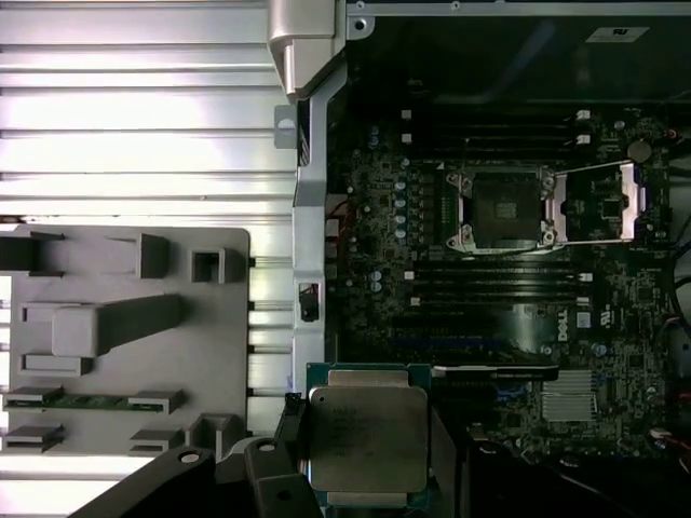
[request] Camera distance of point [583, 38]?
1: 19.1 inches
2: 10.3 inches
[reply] 2
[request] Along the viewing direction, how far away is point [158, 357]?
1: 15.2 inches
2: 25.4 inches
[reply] 1
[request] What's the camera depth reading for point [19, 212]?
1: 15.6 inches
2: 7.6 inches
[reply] 1
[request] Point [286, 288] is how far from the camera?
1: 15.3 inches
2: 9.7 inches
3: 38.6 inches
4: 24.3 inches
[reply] 1
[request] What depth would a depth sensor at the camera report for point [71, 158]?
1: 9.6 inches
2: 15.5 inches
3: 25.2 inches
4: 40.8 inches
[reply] 2
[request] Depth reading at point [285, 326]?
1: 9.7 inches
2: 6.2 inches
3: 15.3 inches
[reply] 3
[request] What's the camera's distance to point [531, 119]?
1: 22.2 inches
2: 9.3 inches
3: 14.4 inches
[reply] 3
